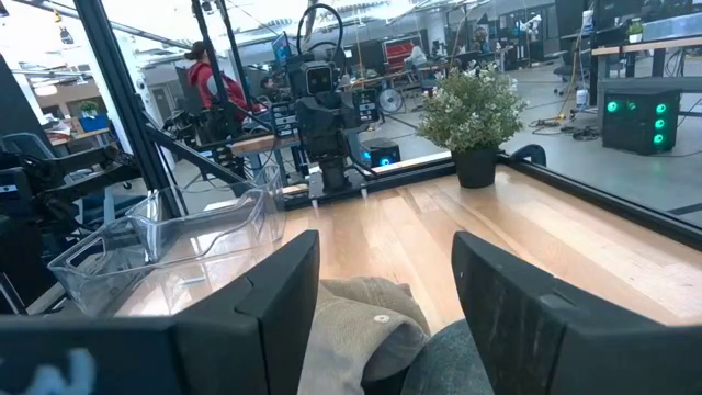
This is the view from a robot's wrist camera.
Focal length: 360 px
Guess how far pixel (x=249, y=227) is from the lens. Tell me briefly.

The picture puts pixel (x=249, y=227) at a depth of 44.5cm.

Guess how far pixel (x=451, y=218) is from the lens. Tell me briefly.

The picture puts pixel (x=451, y=218) at a depth of 57.3cm.

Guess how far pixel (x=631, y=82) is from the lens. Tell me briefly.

The picture puts pixel (x=631, y=82) at a depth of 309.3cm.

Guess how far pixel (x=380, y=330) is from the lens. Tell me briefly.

The picture puts pixel (x=380, y=330) at a depth of 20.2cm.

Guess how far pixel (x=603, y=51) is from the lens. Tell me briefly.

The picture puts pixel (x=603, y=51) at a depth of 316.0cm.

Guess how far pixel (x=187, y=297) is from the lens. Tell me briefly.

The picture puts pixel (x=187, y=297) at a depth of 48.8cm.

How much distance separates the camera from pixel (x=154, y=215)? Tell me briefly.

The camera sees pixel (x=154, y=215) at a depth of 70.2cm.

